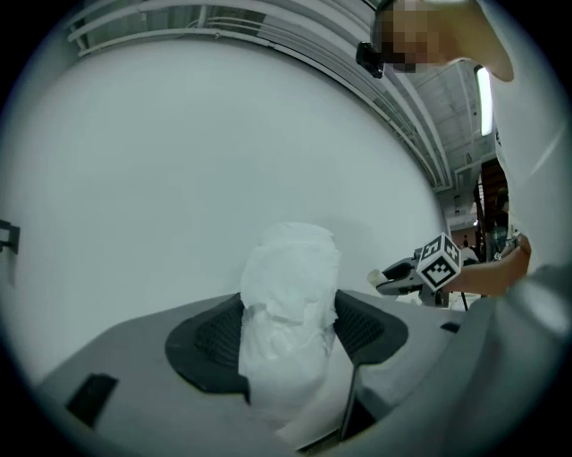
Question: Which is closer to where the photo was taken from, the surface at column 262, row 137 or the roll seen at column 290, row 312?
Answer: the roll seen at column 290, row 312

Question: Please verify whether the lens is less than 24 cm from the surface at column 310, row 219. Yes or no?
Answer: no

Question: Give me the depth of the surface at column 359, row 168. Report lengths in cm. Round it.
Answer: 58 cm

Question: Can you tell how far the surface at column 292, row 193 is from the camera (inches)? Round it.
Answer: 15 in

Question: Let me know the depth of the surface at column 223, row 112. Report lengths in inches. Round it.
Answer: 13 in

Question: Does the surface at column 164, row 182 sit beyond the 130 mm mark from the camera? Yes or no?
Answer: yes

